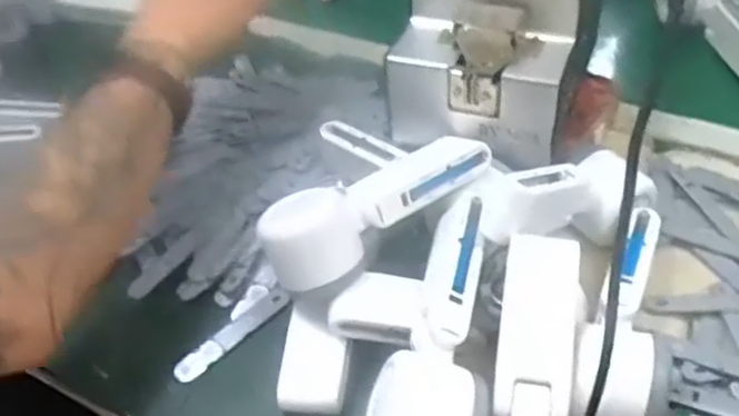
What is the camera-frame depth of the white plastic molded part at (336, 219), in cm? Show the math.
Edges: (269, 259), (491, 152)
Actual size across the line of sight ≈ 16.2 cm
Size in pixels = sqrt((491 - 269)^2 + (259 - 152)^2) = 246 px
Focal length ≈ 750 px
Depth = focal length * actual size / size in pixels = 750 * 16.2 / 246 = 49.4 cm
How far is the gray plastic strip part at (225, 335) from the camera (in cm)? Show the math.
Edges: (175, 379), (287, 292)
Actual size across the line of sight ≈ 9.9 cm
Size in pixels = sqrt((287 - 175)^2 + (379 - 292)^2) = 142 px
Depth = focal length * actual size / size in pixels = 750 * 9.9 / 142 = 52.3 cm
